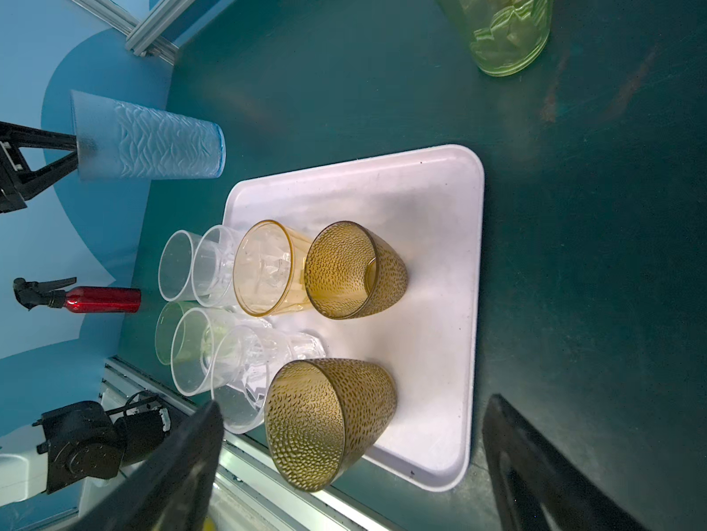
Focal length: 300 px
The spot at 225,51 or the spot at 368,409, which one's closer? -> The closer one is the spot at 368,409.
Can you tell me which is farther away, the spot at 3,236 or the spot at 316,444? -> The spot at 3,236, by depth.
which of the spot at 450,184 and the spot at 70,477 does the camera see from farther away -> Looks like the spot at 70,477.
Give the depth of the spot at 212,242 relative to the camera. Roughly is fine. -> Its depth is about 349 mm.
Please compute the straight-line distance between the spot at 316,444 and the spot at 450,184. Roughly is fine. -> Straight line: 240 mm.
